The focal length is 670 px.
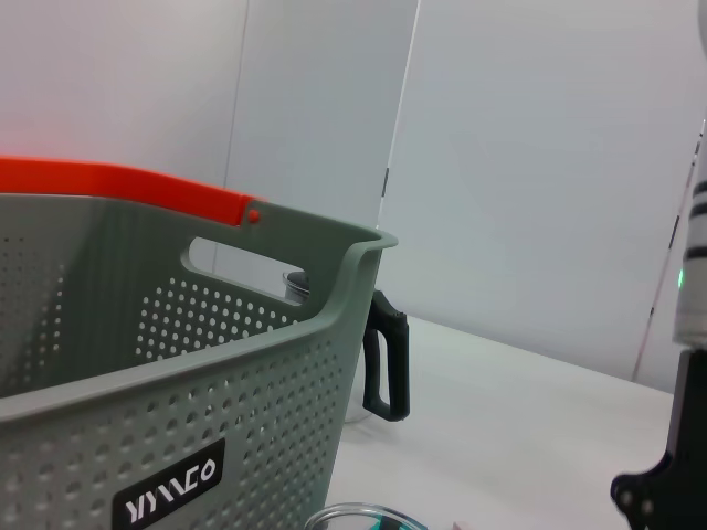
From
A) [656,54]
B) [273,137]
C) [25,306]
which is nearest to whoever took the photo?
[25,306]

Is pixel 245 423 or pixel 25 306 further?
pixel 25 306

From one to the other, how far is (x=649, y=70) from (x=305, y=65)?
425 mm

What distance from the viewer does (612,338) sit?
887mm

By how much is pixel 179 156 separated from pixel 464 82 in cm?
47.9

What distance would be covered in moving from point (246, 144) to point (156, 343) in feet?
0.804

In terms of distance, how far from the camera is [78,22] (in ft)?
1.533

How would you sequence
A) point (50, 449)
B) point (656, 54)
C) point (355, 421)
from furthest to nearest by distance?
1. point (656, 54)
2. point (355, 421)
3. point (50, 449)

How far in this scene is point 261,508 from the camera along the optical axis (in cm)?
32.9

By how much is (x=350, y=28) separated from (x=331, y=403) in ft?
1.779

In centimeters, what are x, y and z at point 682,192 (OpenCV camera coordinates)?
(40.9, -9.3, 83.0)

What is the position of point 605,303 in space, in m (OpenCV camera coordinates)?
(0.338, 0.045, 0.884)

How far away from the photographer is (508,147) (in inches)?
35.75

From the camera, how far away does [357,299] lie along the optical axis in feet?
1.179

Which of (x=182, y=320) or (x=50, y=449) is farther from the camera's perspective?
(x=182, y=320)

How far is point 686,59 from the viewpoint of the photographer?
0.808 metres

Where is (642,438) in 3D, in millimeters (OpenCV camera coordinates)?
(299, 173, 688)

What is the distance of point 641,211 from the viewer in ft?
2.793

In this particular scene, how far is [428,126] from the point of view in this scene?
951mm

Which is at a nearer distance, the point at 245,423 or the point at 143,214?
the point at 245,423

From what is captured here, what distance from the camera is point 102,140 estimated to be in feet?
1.670

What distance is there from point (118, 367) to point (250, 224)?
0.514ft

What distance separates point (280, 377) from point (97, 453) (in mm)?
100
